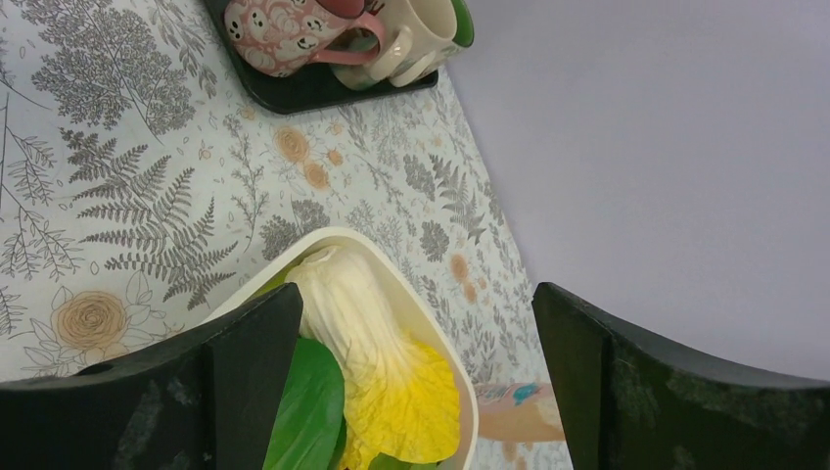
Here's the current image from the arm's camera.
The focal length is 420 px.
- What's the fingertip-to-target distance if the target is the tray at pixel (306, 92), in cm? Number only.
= 38.7
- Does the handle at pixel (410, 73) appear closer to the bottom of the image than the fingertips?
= no
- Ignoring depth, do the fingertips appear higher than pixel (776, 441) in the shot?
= yes
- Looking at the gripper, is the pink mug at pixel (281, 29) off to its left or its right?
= left
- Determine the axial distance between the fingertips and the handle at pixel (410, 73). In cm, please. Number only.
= 40.1
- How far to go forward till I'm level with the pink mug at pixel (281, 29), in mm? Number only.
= 304
